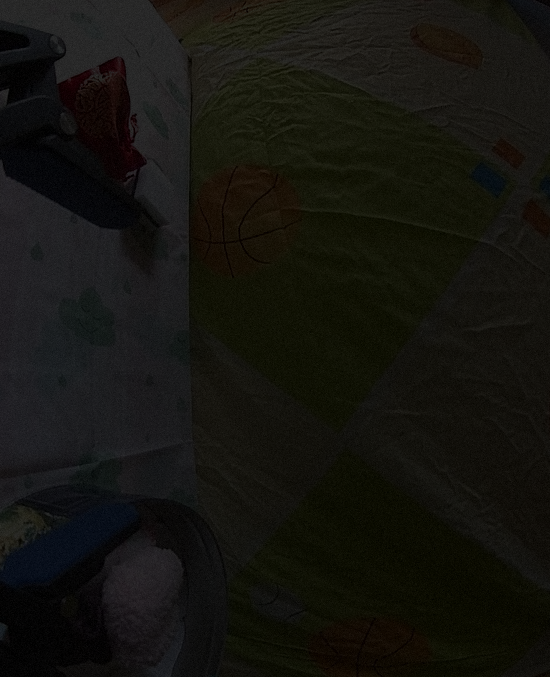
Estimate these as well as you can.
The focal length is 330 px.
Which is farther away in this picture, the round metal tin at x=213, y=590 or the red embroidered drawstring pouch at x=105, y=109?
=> round metal tin
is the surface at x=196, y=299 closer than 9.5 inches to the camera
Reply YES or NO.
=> NO.
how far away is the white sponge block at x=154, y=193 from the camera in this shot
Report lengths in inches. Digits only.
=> 11.3
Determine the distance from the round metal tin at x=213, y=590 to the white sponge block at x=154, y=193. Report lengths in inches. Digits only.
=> 15.6
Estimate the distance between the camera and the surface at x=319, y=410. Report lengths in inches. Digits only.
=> 12.7
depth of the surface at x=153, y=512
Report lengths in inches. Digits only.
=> 9.2
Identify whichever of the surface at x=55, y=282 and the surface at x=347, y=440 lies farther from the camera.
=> surface at x=347, y=440
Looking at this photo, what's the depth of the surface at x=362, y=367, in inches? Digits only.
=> 12.1
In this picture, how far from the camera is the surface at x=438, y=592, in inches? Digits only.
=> 10.3
